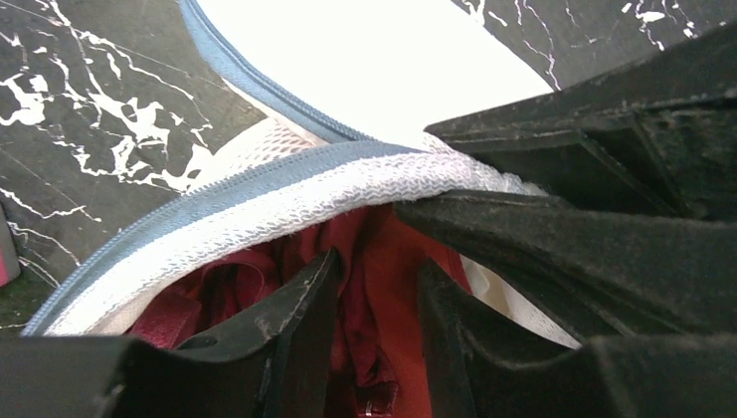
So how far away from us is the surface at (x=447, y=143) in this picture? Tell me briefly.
The scene depth at the surface at (x=447, y=143) is 9.5 cm.

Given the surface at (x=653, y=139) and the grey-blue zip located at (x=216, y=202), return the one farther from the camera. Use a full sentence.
Out of the surface at (x=653, y=139) and the grey-blue zip located at (x=216, y=202), the one further from the camera is the grey-blue zip located at (x=216, y=202).

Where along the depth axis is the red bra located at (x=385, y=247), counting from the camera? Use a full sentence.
From the lens, the red bra located at (x=385, y=247) is about 15.7 cm away.

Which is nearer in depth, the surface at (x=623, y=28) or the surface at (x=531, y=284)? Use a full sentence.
From the camera's viewpoint, the closer of the surface at (x=623, y=28) and the surface at (x=531, y=284) is the surface at (x=531, y=284).

